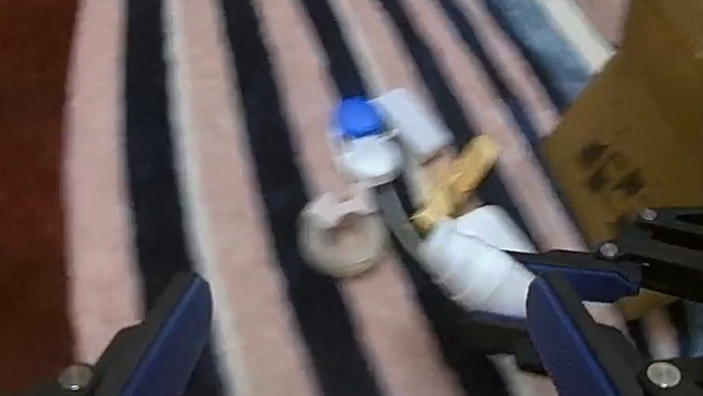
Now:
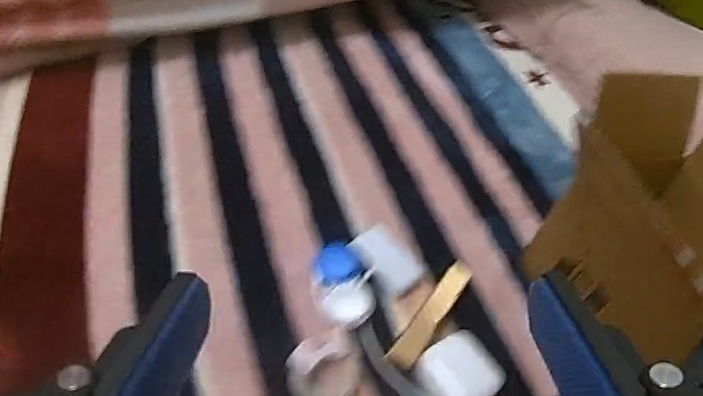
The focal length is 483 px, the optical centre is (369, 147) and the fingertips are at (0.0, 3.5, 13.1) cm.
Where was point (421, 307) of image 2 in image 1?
[445, 177]
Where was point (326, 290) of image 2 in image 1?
[346, 144]
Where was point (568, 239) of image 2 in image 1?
[600, 118]
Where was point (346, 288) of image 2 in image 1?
[369, 144]
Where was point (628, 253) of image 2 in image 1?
[663, 141]
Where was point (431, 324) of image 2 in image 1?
[459, 192]
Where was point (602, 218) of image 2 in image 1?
[638, 100]
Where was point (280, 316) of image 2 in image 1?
[291, 167]
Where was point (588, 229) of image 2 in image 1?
[623, 108]
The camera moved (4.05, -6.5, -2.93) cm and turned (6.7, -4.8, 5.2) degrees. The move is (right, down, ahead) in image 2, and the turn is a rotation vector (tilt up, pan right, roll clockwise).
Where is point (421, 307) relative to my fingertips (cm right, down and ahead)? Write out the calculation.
Same point in image 1: (445, 177)
Lens distortion: too large to triangulate
Depth: about 31.5 cm
Right of the camera: about 3.5 cm
Down from the camera: about 10.9 cm
Offset = (right, down, depth) - fingertips = (3.5, 10.9, 31.5) - (0.0, 3.5, 13.1) = (3.5, 7.4, 18.4) cm
Would closing now pinch that exact spot? no
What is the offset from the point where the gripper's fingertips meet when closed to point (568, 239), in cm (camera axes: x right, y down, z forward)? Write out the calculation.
Same point in image 1: (600, 118)
Lens distortion: too large to triangulate
Depth: about 31.9 cm
Right of the camera: about 14.2 cm
Down from the camera: about 6.5 cm
Offset = (right, down, depth) - fingertips = (14.2, 6.5, 31.9) - (0.0, 3.5, 13.1) = (14.2, 3.0, 18.8) cm
Would closing now pinch that exact spot? no
